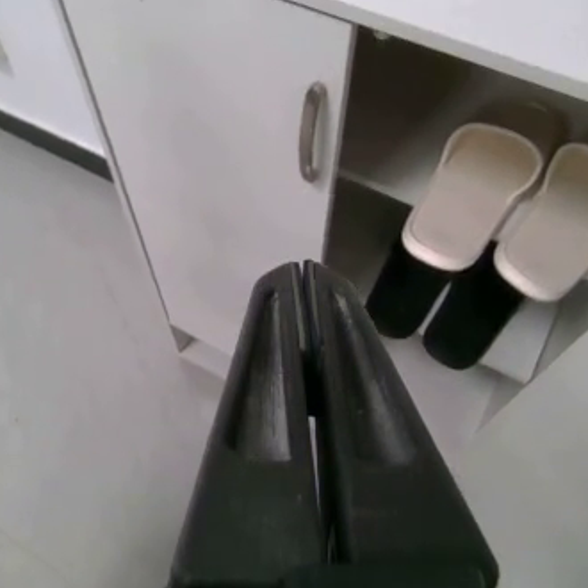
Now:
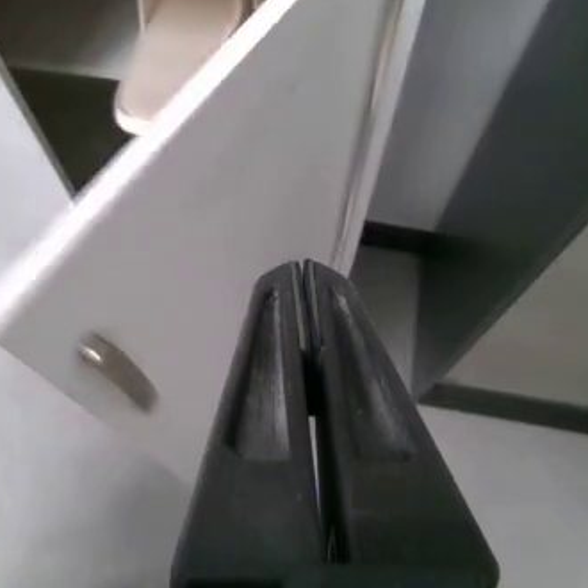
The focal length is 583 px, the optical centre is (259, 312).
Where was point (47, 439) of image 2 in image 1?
[173, 459]
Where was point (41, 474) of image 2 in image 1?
[160, 490]
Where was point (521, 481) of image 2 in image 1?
out of view
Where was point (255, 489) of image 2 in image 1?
on the gripper
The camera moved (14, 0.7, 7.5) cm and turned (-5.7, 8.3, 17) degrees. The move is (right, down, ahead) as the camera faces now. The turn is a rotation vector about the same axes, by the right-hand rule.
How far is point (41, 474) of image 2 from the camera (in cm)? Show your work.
In image 1: (160, 490)
Lens distortion: small
With the camera's turn undone = (160, 490) rotated by (5.7, -8.3, -17) degrees = (124, 467)
Parallax in x = 124 − 41 = 83 px
Pixels from centre = 124 − 259 = -135 px
Depth = (focal length × move right − pixels from centre × move ahead) / parallax = (583 × 14 − (-135) × 7.5) / 83 = (8162 − (-1012.5)) / 83 = 9174.5 / 83 = 110.5 cm
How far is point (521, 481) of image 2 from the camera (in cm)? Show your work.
In image 1: out of view, so can't triangulate
Depth ≈ 100.9 cm
